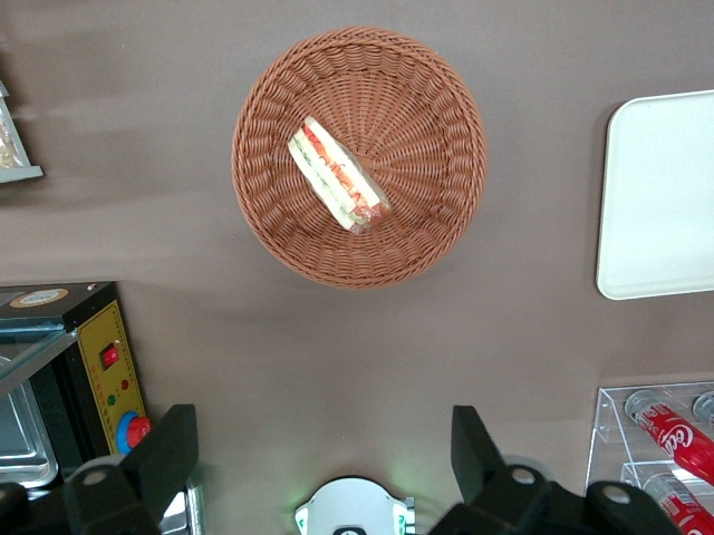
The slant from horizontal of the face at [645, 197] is 0 deg.
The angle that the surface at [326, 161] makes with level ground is 43 deg.
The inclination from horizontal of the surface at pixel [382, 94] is 3 deg.
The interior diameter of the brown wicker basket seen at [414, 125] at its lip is 274 mm.
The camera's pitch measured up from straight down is 18 deg.
